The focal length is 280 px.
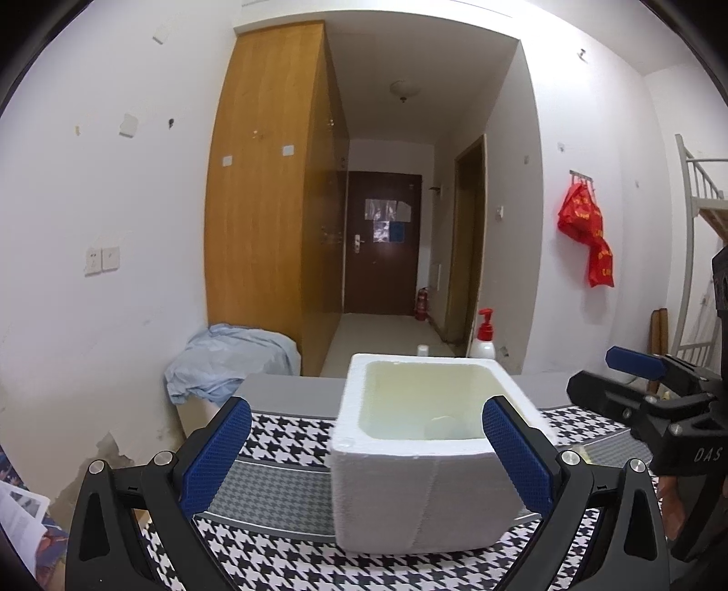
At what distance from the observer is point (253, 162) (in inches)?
49.42

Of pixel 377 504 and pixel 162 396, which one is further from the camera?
pixel 162 396

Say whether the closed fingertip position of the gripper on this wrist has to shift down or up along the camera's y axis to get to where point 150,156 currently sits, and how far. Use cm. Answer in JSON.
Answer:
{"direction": "up", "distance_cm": 71.6}

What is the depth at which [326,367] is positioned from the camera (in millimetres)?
2346

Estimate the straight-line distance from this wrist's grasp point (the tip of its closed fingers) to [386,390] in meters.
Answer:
0.21

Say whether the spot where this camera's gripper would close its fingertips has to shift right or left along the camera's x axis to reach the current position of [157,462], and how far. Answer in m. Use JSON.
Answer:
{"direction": "left", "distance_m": 0.063}

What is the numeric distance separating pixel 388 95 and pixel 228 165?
1902 millimetres

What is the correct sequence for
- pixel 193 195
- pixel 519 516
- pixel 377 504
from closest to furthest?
pixel 377 504
pixel 519 516
pixel 193 195

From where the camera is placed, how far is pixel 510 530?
0.22 meters

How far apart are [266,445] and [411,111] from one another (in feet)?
10.83

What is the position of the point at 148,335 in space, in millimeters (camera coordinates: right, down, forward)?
(-943, 82, 940)

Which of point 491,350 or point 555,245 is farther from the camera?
point 555,245

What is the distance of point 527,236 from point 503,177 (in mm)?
561

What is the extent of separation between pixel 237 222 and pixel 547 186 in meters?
1.70

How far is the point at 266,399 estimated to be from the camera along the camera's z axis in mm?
507

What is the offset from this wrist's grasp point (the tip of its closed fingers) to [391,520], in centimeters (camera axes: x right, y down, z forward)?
(2.2, 13.8, 6.0)

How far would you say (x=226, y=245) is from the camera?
1.38 metres

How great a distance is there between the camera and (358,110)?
2542 millimetres

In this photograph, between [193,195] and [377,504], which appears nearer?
[377,504]

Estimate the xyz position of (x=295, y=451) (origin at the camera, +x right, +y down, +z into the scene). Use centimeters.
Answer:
(-10.6, 20.2, 37.5)

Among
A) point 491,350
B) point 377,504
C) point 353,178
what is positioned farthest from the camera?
point 353,178

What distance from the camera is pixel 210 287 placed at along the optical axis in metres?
1.44

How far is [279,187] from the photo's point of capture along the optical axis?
1299 mm

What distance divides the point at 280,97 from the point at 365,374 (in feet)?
5.28

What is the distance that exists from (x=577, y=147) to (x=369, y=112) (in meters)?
2.34

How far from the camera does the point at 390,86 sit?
6.424 feet

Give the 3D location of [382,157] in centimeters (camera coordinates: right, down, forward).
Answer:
(23.0, -227.4, 353.6)
